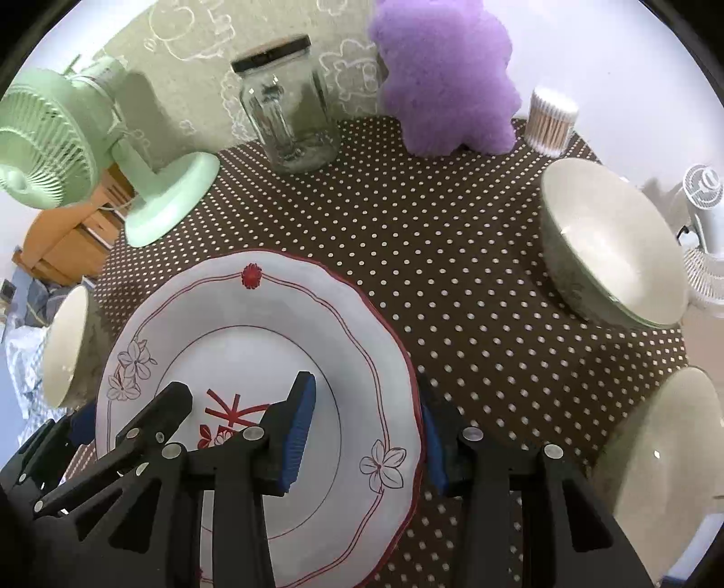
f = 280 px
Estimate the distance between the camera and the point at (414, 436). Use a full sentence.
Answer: The z-distance from the camera to the point at (414, 436) is 3.5 inches.
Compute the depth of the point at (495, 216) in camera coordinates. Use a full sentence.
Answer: Along the camera's viewing axis, the point at (495, 216) is 7.8 inches out.
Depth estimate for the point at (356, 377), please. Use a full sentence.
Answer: The z-distance from the camera to the point at (356, 377) is 4.3 inches.
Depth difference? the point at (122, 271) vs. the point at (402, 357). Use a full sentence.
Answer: Behind the point at (402, 357), at a greater camera distance, sits the point at (122, 271), by 6.3 inches.
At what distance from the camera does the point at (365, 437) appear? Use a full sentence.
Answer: The point at (365, 437) is at a depth of 3.9 inches.
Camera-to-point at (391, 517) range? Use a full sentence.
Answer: From the lens, the point at (391, 517) is about 3.0 inches away.
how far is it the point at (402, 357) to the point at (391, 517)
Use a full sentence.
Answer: Taking depth into account, the point at (402, 357) and the point at (391, 517) are 2.4 inches apart.
